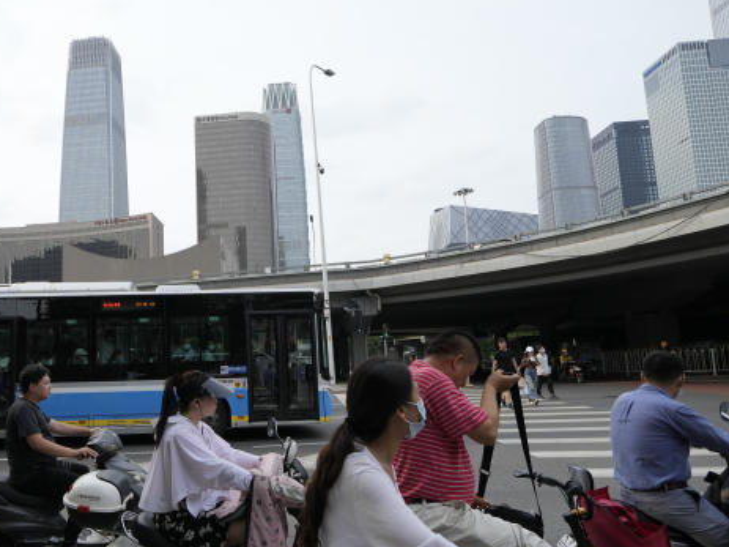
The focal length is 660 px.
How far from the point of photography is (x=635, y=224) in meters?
28.1

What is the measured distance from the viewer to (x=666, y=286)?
3280cm

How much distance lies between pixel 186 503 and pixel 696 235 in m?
26.1

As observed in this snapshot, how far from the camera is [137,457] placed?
401 inches

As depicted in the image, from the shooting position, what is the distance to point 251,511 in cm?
331

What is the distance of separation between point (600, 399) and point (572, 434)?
8509 millimetres

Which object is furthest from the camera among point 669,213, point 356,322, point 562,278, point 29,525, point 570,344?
point 570,344

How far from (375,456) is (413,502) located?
1506 millimetres

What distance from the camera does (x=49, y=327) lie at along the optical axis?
11.4 metres

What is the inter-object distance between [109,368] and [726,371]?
29018mm

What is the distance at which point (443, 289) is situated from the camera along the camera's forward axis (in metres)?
35.6

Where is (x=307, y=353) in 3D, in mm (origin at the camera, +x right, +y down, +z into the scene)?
(-1177, 1602, 12836)

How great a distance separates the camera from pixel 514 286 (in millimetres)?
34234

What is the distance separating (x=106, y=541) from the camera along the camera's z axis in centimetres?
401

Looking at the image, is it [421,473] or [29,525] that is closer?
[421,473]

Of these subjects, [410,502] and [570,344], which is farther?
[570,344]

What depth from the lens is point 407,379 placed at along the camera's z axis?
1969 millimetres

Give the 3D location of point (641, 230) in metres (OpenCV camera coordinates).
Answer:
(10.06, -1.47, 27.68)

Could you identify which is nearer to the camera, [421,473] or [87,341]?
[421,473]

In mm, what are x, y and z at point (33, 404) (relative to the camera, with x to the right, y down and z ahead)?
(-2699, 1073, 4890)

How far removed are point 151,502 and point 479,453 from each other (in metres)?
8.89

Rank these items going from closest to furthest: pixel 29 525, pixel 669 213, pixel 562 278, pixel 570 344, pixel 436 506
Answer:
pixel 436 506
pixel 29 525
pixel 669 213
pixel 562 278
pixel 570 344

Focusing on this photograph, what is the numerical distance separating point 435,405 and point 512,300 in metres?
37.4
